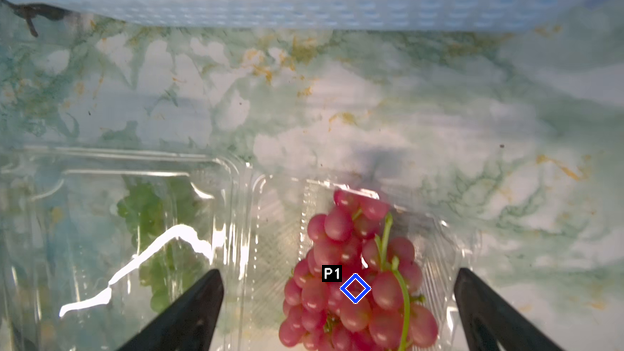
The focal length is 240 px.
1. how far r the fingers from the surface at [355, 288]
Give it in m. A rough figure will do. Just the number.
0.06
